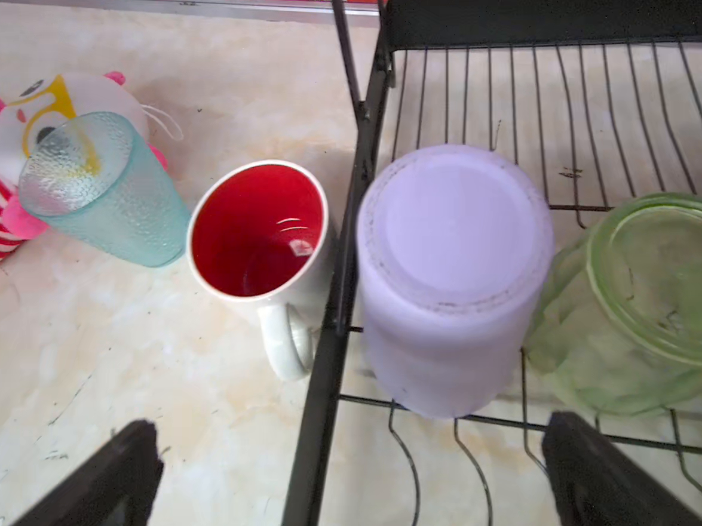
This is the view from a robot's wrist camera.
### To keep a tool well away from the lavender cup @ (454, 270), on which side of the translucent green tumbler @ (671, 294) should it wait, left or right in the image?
right

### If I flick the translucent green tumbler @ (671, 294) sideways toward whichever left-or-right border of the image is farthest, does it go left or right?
left

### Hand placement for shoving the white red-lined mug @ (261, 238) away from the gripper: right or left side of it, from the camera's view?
right

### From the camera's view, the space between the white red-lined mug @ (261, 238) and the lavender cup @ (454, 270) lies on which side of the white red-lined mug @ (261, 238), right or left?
right

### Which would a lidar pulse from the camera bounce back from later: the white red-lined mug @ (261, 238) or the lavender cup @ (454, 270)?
the white red-lined mug

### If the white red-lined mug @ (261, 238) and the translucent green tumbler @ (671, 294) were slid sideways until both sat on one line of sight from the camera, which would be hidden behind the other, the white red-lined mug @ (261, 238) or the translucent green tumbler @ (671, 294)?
the white red-lined mug

